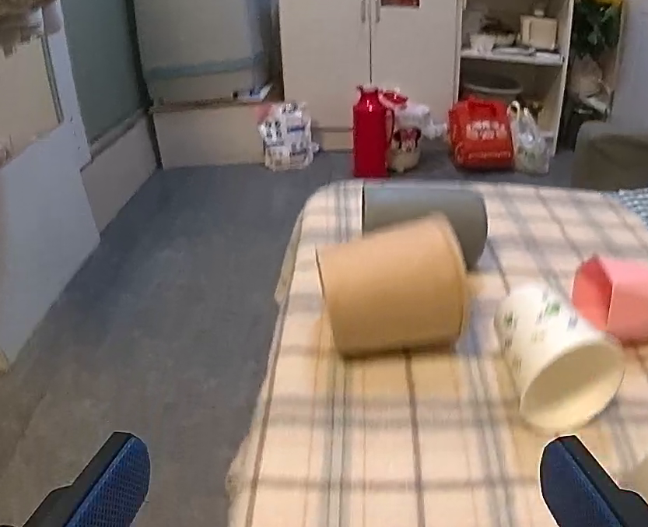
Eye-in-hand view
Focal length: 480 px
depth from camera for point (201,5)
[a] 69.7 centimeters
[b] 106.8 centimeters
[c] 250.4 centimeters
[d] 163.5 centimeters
d
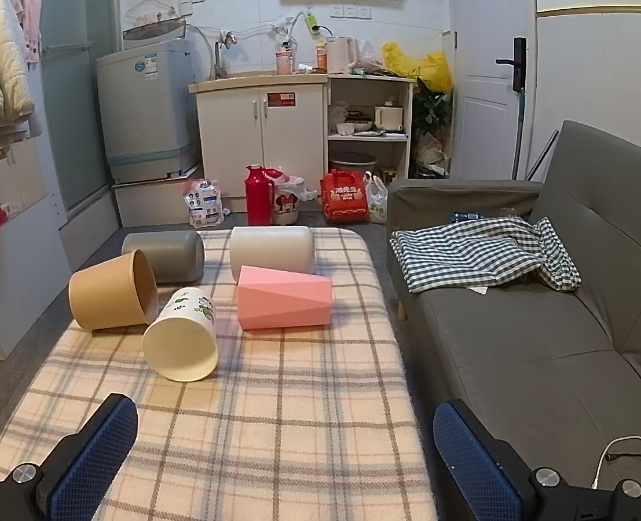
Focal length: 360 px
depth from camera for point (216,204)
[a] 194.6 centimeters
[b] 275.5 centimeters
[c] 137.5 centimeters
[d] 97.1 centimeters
a
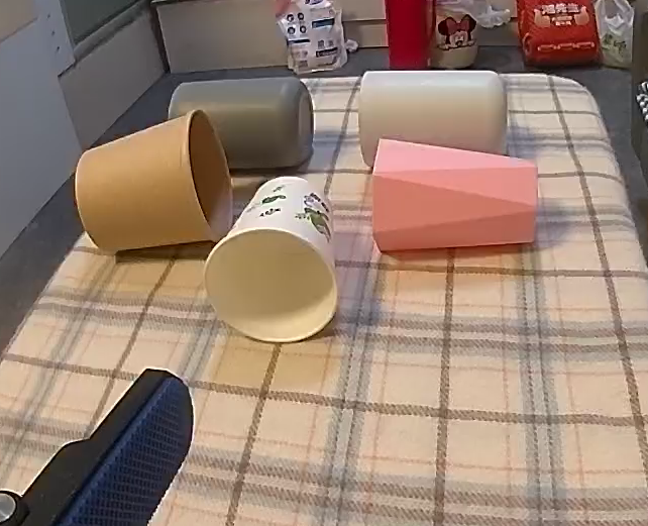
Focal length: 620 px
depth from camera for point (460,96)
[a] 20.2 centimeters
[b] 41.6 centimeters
b
